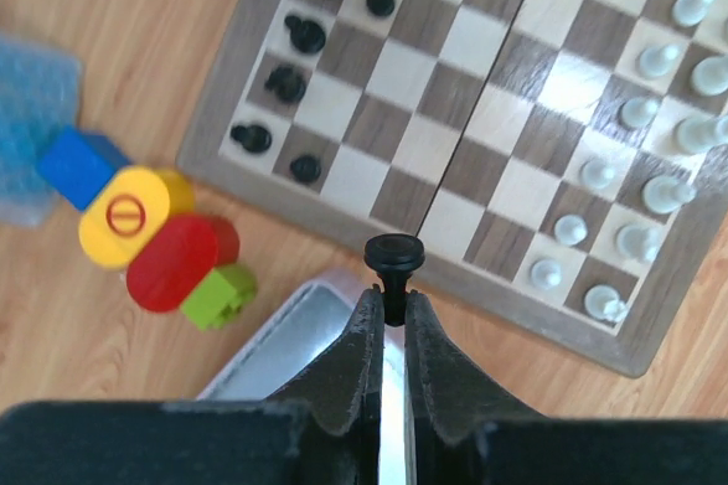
1. real length of the yellow block, in inches?
3 in
2. Measured side to side, is the yellow block larger than 2 in?
No
3. Camera distance of the board, in inches?
11 in
4. Depth estimate for the yellow block, please. Use inches.
12 in
5. Tell me the distance from the viewpoint to the black pawn at pixel <305, 30>. Use inches.
11 in
